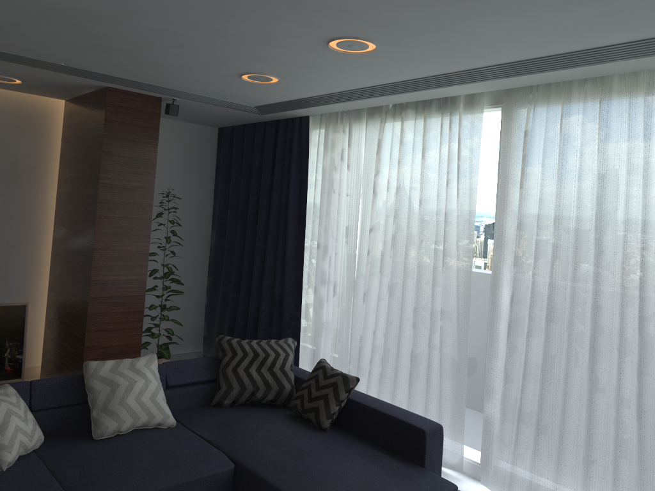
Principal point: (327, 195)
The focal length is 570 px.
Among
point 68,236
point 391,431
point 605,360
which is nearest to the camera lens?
point 605,360

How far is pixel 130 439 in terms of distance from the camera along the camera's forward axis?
3.19m

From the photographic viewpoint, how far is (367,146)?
4631 mm

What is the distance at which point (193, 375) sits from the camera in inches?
153

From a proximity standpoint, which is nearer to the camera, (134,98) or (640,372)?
(640,372)

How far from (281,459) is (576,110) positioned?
259 centimetres

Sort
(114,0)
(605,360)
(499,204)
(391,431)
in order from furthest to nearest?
(499,204), (391,431), (605,360), (114,0)

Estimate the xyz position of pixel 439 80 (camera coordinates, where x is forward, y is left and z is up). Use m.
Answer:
(3.47, -0.69, 0.71)

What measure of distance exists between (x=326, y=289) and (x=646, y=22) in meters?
3.28

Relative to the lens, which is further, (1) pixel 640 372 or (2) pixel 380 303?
(2) pixel 380 303

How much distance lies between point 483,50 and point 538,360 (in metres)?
1.87

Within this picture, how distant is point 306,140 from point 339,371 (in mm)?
2176

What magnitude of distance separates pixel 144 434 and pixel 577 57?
314cm

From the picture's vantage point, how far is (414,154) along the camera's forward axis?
4.24 meters

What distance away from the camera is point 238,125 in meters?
5.95

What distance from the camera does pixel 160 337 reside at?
5.85 meters

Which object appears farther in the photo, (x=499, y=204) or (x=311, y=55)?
(x=499, y=204)

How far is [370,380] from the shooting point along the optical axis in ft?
14.4

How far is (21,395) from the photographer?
10.4 ft

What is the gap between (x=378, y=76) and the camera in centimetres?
350

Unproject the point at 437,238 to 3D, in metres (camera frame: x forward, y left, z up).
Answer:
(4.02, -0.78, -0.31)

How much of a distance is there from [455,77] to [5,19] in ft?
8.11

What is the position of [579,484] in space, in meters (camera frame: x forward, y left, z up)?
(3.14, -1.40, -1.61)
